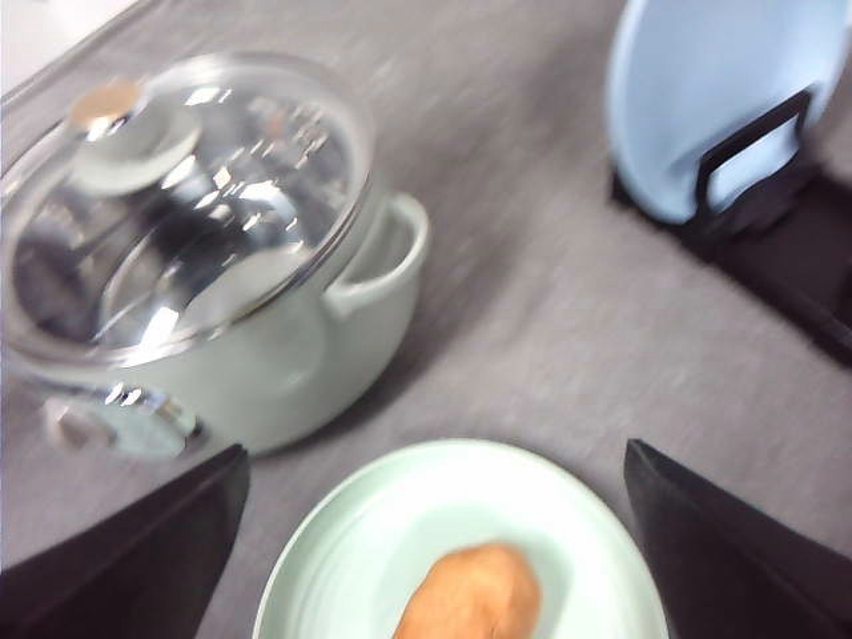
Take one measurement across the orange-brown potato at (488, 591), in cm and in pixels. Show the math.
Physical span ≈ 5.8 cm
Opposite edges: (416, 591), (539, 591)
Span in the image = 539 - 416 = 123 px
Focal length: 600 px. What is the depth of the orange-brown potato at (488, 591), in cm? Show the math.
Distance = focal length · physical span / span in the image = 600 · 5.8 / 123 = 28.3 cm
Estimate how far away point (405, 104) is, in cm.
58.0
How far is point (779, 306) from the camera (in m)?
0.38
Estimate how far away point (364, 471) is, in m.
0.34
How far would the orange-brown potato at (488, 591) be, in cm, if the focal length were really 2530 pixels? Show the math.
Distance = focal length · physical span / span in the image = 2530 · 5.8 / 123 = 119.3 cm
